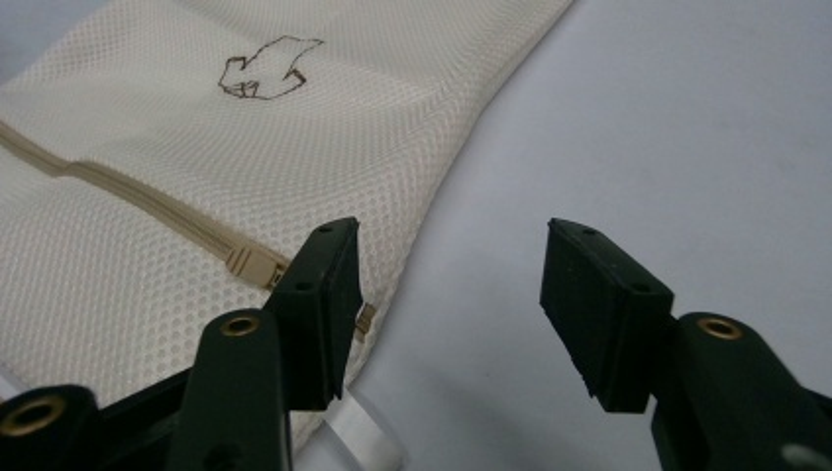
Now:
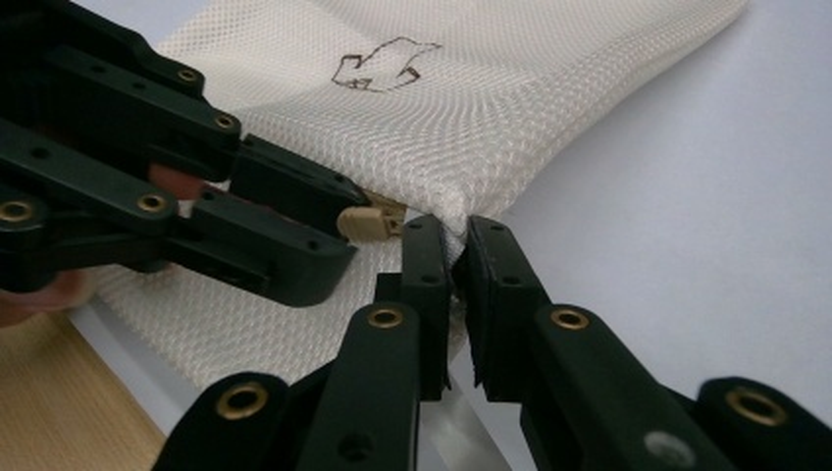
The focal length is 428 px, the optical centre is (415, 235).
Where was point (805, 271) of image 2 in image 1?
[656, 190]
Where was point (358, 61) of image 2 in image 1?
[242, 63]
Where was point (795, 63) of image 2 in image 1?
[641, 20]
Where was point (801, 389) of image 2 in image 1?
hidden
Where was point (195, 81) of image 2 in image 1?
moved
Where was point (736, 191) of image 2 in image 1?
[597, 131]
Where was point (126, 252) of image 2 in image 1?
moved
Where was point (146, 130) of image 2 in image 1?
moved
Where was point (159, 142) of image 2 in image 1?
moved
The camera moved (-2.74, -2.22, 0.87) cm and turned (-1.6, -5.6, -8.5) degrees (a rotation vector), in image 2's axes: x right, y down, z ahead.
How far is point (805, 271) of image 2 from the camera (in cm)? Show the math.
Match in image 1: (656, 190)
Lens distortion: small
Without the rotation = (656, 190) rotated by (1.6, 5.6, 8.5) degrees = (720, 216)
Disparity in x = 720 - 805 = -85 px
Pixels from centre = 720 - 415 = 305 px
Depth = (focal length · move right - pixels from centre · move ahead) / disparity = (428 · (-2.74) - 305 · 0.87) / (-85) = (-1172.72 - 265.35) / (-85) = -1438.07 / (-85) = 16.9 cm
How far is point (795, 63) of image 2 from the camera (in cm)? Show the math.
Match in image 1: (641, 20)
Lens distortion: small
Without the rotation = (641, 20) rotated by (1.6, 5.6, 8.5) degrees = (735, 33)
Disparity in x = 735 - 795 = -60 px
Pixels from centre = 735 - 415 = 320 px
Depth = (focal length · move right - pixels from centre · move ahead) / disparity = (428 · (-2.74) - 320 · 0.87) / (-60) = (-1172.72 - 278.4) / (-60) = -1451.12 / (-60) = 24.2 cm
